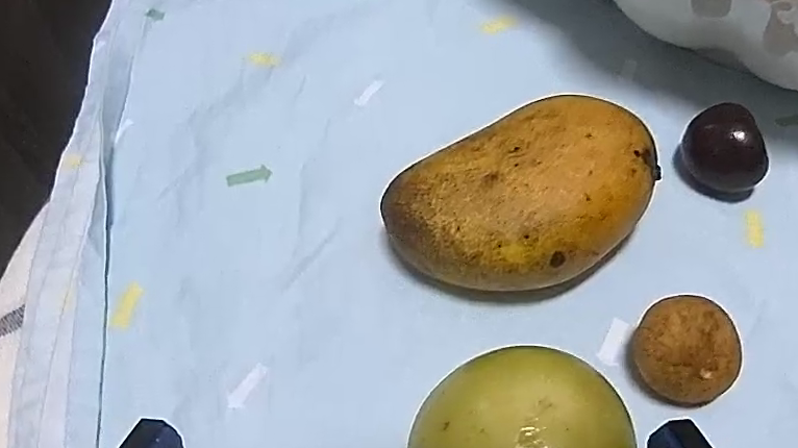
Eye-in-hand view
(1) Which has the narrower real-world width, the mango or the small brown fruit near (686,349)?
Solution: small brown fruit
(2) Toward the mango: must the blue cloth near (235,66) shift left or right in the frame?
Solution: right
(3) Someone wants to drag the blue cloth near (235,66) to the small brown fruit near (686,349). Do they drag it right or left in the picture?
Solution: right
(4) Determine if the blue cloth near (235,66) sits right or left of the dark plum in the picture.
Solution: left
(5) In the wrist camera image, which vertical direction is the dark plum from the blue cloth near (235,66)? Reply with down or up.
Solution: down
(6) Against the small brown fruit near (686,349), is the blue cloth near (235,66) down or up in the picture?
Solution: up
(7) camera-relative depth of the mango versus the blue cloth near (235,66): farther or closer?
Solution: closer
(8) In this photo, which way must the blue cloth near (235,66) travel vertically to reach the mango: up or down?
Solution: down
